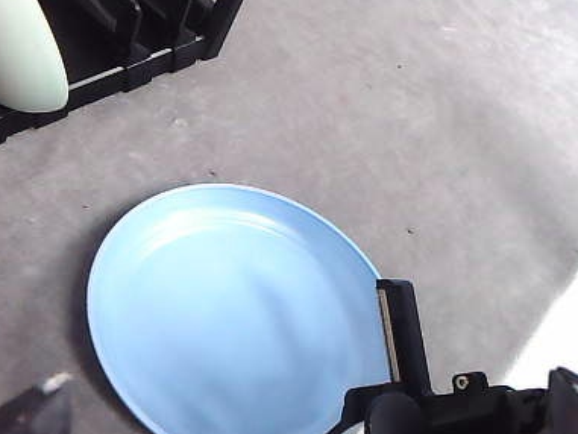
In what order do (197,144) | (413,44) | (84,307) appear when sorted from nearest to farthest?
(84,307)
(197,144)
(413,44)

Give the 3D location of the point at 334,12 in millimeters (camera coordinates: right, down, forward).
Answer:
(44, -196, 664)

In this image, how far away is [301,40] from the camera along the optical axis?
62.3 cm

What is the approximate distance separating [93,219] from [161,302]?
73mm

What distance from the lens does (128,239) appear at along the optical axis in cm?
41.0

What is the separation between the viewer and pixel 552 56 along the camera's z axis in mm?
793

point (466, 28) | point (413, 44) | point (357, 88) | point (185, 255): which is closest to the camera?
point (185, 255)

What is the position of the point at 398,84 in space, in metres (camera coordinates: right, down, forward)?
(0.103, -0.125, 0.648)

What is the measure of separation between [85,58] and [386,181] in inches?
9.91

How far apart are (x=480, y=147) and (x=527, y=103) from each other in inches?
4.44

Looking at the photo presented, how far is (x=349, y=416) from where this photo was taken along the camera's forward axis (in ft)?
0.91

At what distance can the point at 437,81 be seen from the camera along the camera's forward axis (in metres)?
0.68

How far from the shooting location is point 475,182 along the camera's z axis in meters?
0.62

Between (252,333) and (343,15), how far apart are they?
1.181 ft

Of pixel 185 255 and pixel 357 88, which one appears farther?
pixel 357 88

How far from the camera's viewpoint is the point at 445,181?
604 millimetres

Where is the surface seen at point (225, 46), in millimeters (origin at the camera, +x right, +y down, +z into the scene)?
(-53, -142, 577)

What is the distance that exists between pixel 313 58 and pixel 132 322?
0.31 m

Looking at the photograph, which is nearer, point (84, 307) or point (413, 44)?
point (84, 307)

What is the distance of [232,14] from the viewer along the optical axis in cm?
53.0

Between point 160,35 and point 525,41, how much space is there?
0.46 metres

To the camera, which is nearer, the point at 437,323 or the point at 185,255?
the point at 185,255

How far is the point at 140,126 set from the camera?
0.50 m
